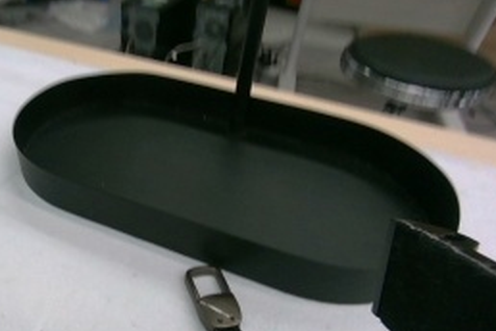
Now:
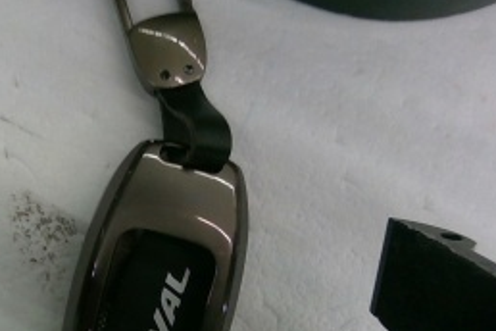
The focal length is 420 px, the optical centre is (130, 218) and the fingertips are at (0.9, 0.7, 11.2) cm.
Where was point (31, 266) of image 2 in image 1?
out of view
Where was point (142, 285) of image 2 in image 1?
out of view
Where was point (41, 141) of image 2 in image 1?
out of view
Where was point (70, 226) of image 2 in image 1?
out of view
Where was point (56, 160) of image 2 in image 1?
out of view
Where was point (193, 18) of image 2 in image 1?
[231, 296]
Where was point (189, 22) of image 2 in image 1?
[229, 298]
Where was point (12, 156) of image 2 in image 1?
out of view
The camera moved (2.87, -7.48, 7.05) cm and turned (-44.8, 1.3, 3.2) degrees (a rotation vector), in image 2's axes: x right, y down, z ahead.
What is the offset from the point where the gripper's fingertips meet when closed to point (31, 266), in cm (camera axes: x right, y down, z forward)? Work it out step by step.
Same point in image 1: out of view, so can't triangulate
Estimated depth: about 12.2 cm
Right of the camera = (x - centre x) * depth / focal length = (31 - 130) * 12.2 / 420 = -2.9 cm
Down from the camera = (y - centre y) * depth / focal length = (266 - 218) * 12.2 / 420 = 1.4 cm
From the fingertips = (right, down, depth) - fingertips = (-2.9, 1.4, 12.2) - (0.9, 0.7, 11.2) = (-3.8, 0.7, 1.0) cm
Between the fingers? maybe
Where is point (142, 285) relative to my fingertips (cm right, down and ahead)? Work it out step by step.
Same point in image 1: out of view, so can't triangulate
Estimated depth: about 10.8 cm
Right of the camera = (x - centre x) * depth / focal length = (142 - 130) * 10.8 / 420 = 0.3 cm
Down from the camera = (y - centre y) * depth / focal length = (285 - 218) * 10.8 / 420 = 1.7 cm
From the fingertips = (right, down, depth) - fingertips = (0.3, 1.7, 10.8) - (0.9, 0.7, 11.2) = (-0.6, 1.0, -0.4) cm
Between the fingers? yes
